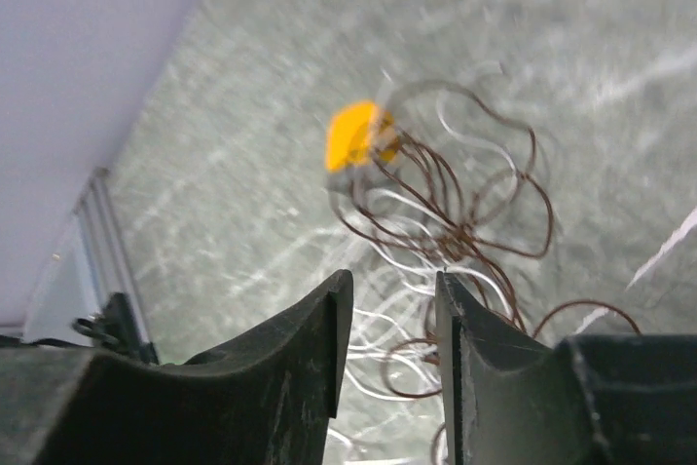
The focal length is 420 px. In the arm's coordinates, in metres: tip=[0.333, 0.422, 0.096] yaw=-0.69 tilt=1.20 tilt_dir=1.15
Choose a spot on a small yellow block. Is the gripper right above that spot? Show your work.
Small yellow block: at (351, 138)
Going straight down, the gripper lands at: (489, 298)
Offset right in the picture ≈ -0.074 m
Offset up in the picture ≈ 0.097 m
Picture right, in the arm's axes = (cos(yaw), sin(yaw)) = (cos(-0.69), sin(-0.69)) = (0.771, -0.637)
Picture up, in the arm's axes = (-sin(yaw), cos(yaw)) = (0.637, 0.771)
Move = offset right · picture right + offset up · picture up = -0.074 · (0.771, -0.637) + 0.097 · (0.637, 0.771) = (0.005, 0.122) m
New position = tip + move = (0.333, 0.422) + (0.005, 0.122) = (0.338, 0.544) m
Length of the move = √(0.005² + 0.122²) = 0.122 m
Lined up (within 0.02 m)? 0.122 ≥ 0.02, so no
